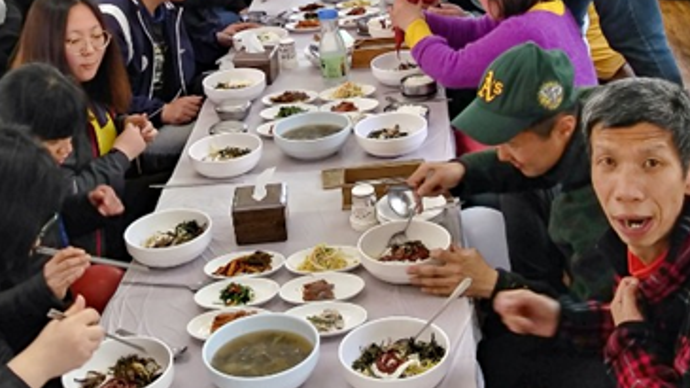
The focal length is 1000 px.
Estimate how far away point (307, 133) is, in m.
2.74
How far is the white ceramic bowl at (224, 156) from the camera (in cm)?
273.8
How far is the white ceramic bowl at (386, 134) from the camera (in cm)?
276.6
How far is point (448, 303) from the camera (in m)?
1.99
